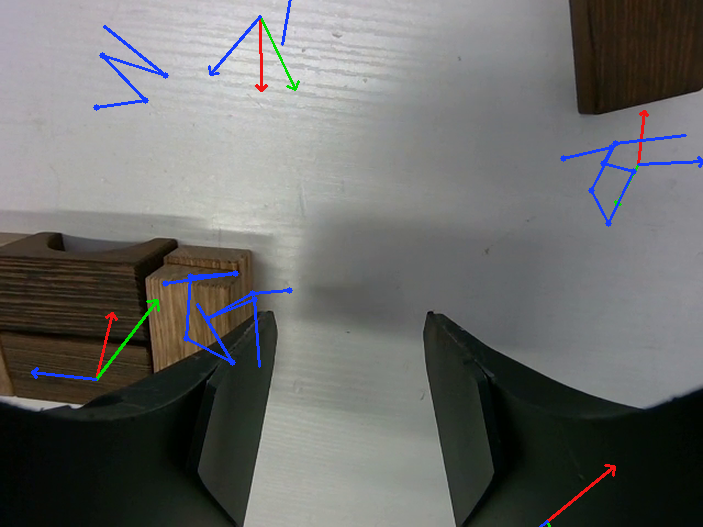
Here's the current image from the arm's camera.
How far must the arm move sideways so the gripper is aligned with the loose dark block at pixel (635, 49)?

right: 81mm

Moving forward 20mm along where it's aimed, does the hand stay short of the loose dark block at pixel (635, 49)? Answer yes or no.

yes

